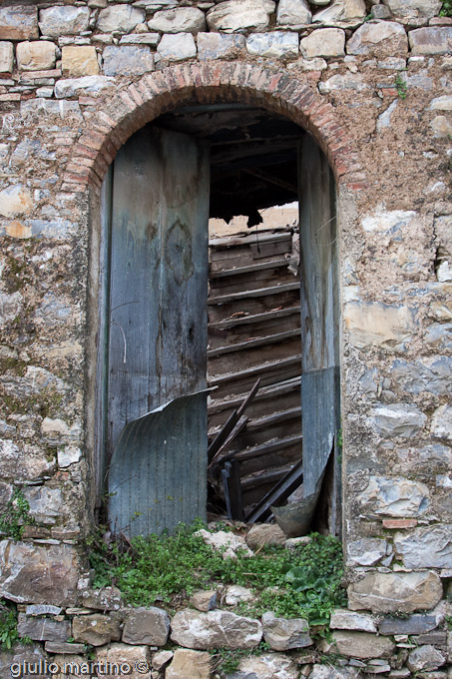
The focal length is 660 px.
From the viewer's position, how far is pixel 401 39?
4117mm

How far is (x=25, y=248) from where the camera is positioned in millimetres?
4117

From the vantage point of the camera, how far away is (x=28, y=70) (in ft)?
13.9

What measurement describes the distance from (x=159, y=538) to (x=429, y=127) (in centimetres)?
315

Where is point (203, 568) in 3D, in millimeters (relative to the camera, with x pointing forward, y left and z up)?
(4074, 141, -1407)

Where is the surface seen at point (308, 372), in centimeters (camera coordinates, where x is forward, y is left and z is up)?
(509, -64, -26)

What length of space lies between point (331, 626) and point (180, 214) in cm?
310

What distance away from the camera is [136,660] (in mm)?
3768

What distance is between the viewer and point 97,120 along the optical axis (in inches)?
164

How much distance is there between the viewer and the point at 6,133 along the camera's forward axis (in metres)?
4.19

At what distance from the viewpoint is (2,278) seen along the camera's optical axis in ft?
13.5

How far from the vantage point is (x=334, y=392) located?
446cm

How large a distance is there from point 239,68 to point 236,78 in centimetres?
7

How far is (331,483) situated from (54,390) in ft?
6.39

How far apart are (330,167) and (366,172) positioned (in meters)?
0.67

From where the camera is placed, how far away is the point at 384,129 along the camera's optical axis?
13.3 ft

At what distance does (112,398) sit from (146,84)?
210cm

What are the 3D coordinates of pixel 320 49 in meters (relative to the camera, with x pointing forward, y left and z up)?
(4.14, -0.59, 1.81)
